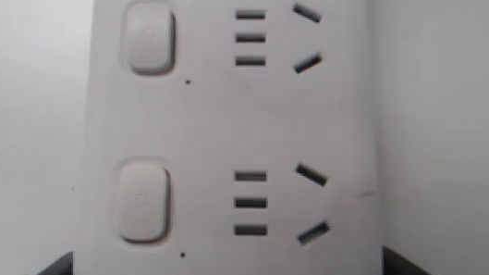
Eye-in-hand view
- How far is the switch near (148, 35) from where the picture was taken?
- That's 4.6in.
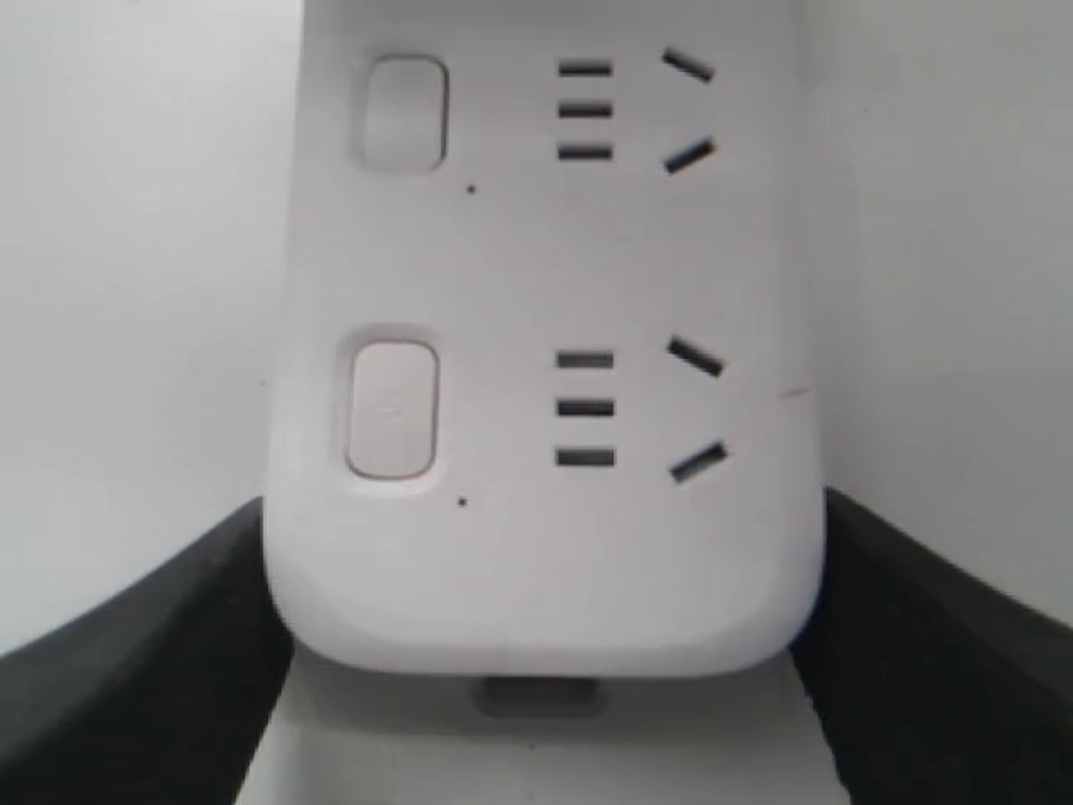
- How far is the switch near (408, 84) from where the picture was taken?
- That's 4.7in.
